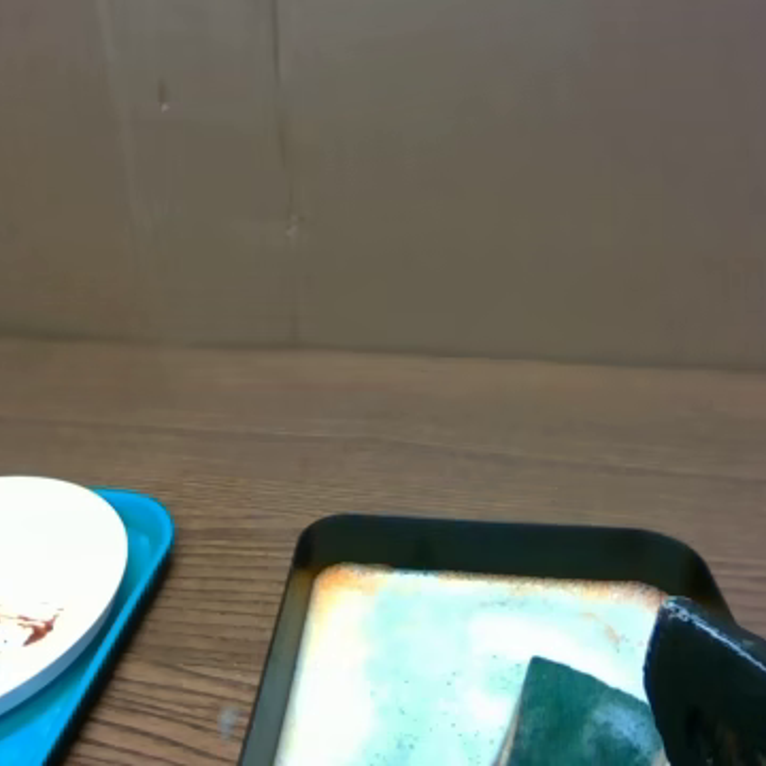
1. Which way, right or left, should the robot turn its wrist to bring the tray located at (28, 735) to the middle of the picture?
Left.
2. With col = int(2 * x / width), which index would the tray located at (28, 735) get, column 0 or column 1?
Column 0.
